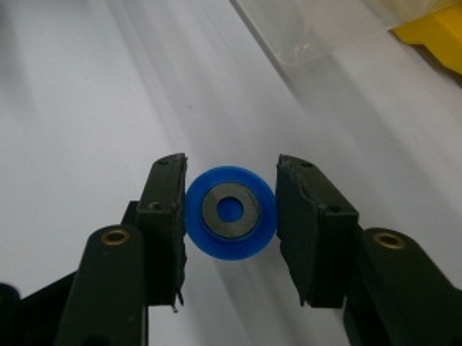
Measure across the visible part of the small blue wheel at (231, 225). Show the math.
True size: about 2.3 cm
Opposite edges: (231, 166), (231, 259)
Size in pixels = 259 - 166 = 93 px
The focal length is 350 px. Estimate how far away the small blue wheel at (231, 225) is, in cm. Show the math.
Depth = focal length * true size / size in pixels = 350 * 2.3 / 93 = 8.7 cm
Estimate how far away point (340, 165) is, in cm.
15.0
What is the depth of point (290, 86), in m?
0.17
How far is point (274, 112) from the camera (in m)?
0.16
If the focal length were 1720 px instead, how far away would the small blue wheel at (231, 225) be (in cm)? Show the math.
Depth = focal length * true size / size in pixels = 1720 * 2.3 / 93 = 42.5 cm
